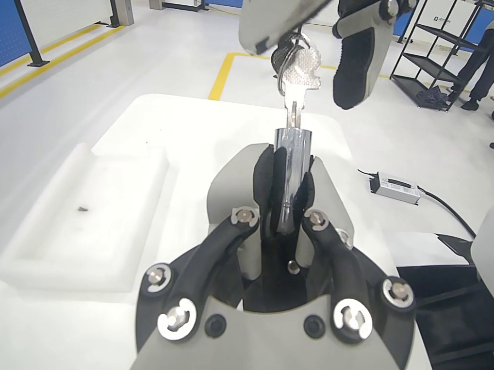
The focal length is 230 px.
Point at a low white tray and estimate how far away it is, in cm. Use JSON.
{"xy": [81, 238], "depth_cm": 32.7}
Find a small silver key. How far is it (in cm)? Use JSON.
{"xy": [299, 78], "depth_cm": 11.8}
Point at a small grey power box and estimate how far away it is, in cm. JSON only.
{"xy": [384, 185], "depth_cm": 137.7}
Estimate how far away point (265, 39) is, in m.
0.09
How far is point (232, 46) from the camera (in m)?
3.08
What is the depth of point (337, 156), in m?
0.58
